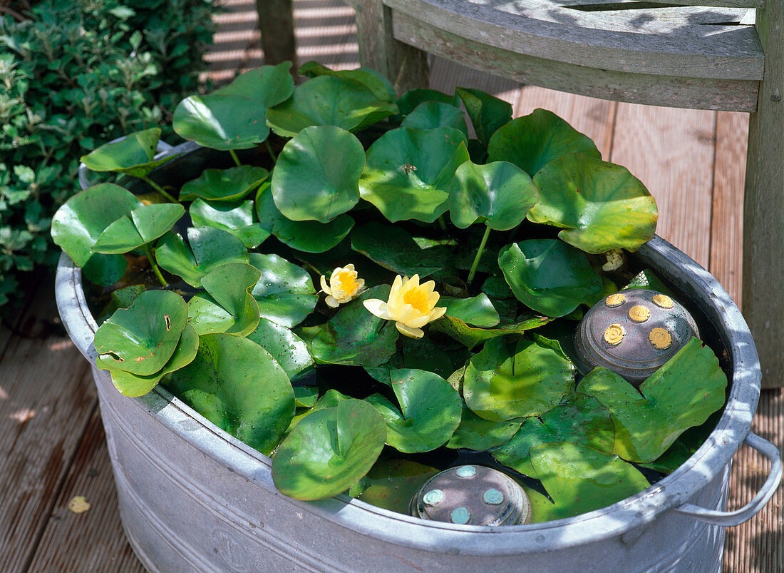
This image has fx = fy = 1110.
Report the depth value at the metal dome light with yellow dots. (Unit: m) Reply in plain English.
The z-distance from the camera to the metal dome light with yellow dots is 1.17 metres.
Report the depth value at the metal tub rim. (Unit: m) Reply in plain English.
The z-distance from the camera to the metal tub rim is 0.97 metres.
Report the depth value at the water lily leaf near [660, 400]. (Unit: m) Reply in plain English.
The z-distance from the camera to the water lily leaf near [660, 400] is 1.12 metres.
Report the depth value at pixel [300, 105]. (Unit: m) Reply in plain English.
The z-distance from the camera to pixel [300, 105] is 1.41 metres.
